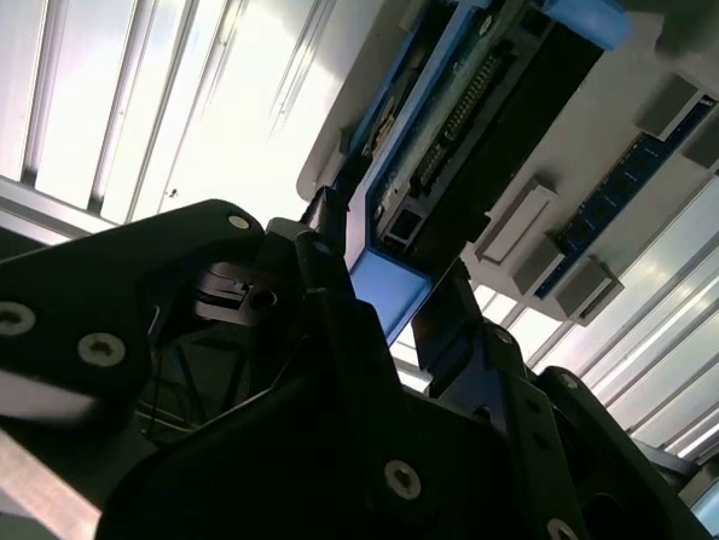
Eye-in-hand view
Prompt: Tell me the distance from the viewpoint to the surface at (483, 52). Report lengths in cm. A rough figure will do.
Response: About 11cm from the camera.

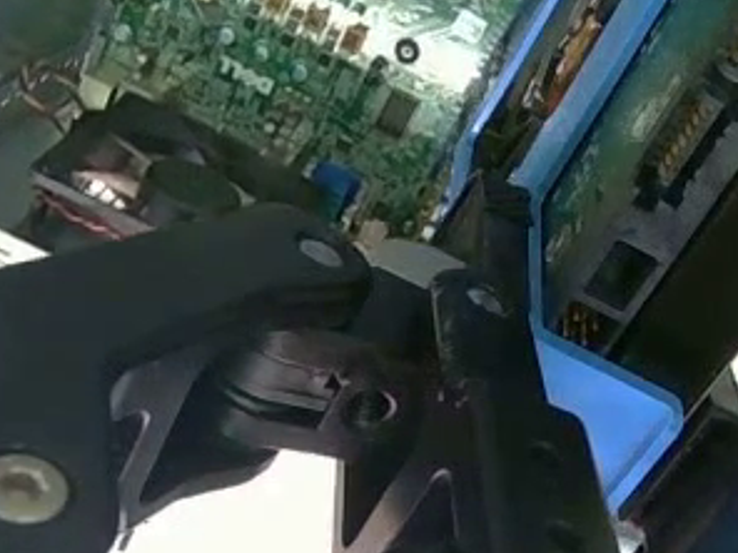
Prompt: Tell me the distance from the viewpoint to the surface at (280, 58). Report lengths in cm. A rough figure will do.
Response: About 47cm from the camera.

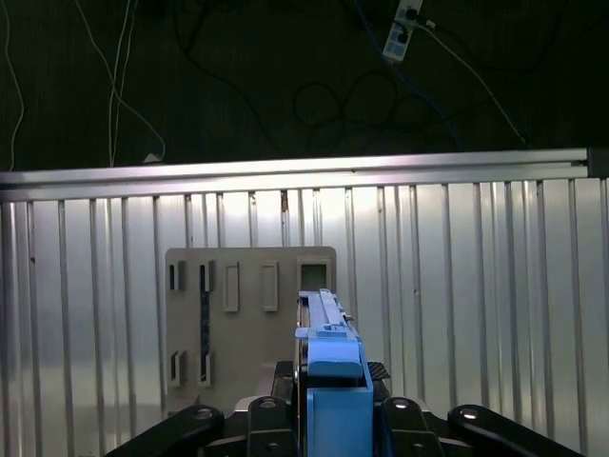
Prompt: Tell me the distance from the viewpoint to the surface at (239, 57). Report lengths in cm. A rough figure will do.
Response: About 131cm from the camera.

